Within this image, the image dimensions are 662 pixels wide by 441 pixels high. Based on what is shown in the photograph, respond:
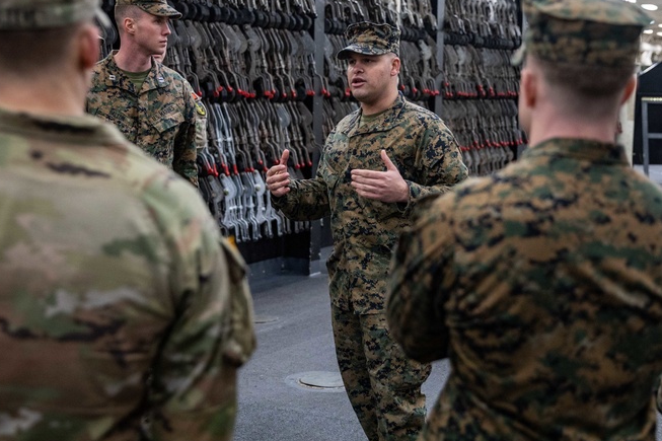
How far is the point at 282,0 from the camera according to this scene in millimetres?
8313

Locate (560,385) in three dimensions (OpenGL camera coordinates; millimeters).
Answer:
(414, -298, -1802)

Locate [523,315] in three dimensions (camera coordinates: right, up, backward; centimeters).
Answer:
(35, -17, -179)

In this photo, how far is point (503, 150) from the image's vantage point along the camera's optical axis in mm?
12497

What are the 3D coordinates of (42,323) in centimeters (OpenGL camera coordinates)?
(-43, -15, -150)

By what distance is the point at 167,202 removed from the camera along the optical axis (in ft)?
5.17

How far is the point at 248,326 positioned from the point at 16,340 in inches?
15.1

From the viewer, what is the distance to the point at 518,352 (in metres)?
1.81

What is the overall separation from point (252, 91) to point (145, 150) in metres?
3.44

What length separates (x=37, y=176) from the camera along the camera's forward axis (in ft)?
4.91

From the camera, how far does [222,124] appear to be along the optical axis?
7.76 metres

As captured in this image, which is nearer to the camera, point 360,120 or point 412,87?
point 360,120

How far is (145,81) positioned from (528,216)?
324cm

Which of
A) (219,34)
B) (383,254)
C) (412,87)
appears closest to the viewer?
(383,254)

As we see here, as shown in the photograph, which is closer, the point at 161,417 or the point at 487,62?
the point at 161,417

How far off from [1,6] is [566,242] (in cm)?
102

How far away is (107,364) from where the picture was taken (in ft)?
5.07

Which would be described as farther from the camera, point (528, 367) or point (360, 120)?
point (360, 120)

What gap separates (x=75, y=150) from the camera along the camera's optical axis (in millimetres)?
1536

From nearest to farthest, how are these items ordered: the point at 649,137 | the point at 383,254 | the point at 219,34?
the point at 383,254 < the point at 219,34 < the point at 649,137

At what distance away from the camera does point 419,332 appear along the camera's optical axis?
195cm

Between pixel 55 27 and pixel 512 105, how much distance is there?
11.8 metres

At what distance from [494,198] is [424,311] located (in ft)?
0.88
